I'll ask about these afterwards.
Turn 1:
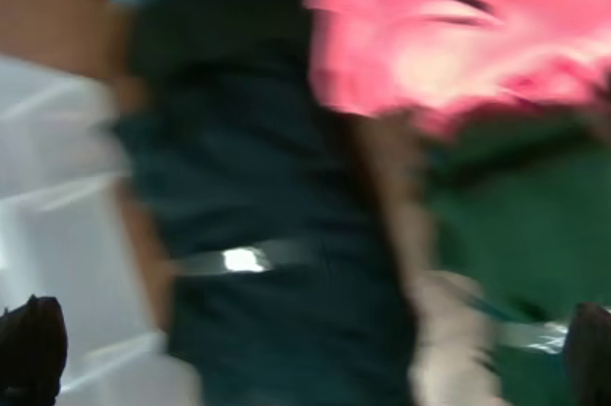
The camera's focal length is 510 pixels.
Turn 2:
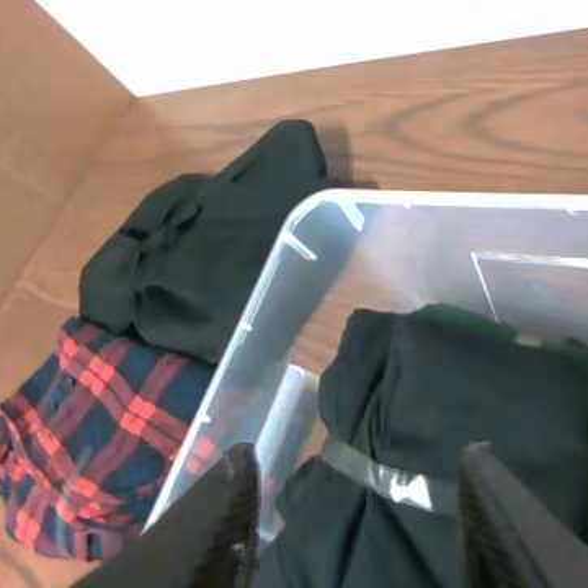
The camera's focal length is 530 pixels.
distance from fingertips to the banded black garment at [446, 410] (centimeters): 15.3
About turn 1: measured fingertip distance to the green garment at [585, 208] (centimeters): 14.6
